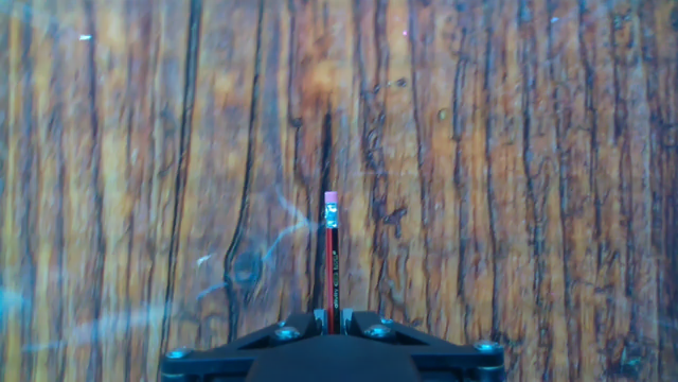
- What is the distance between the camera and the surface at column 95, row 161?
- roughly 12.6 in
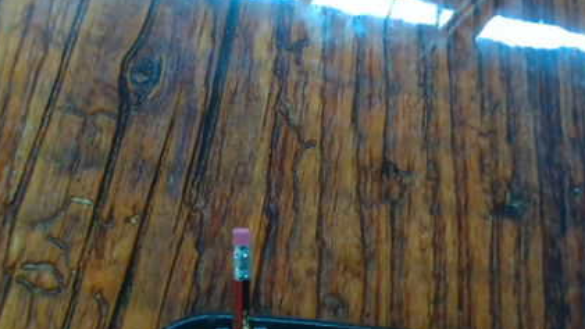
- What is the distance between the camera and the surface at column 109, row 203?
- roughly 14.4 in
